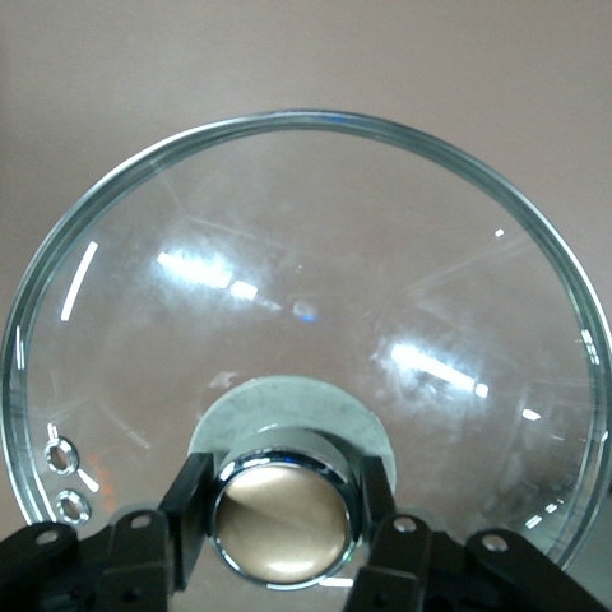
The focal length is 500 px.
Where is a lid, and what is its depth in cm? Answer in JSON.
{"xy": [335, 249], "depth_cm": 19.4}
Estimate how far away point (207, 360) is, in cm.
19.4
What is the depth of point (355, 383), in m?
0.204
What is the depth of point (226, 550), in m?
0.136
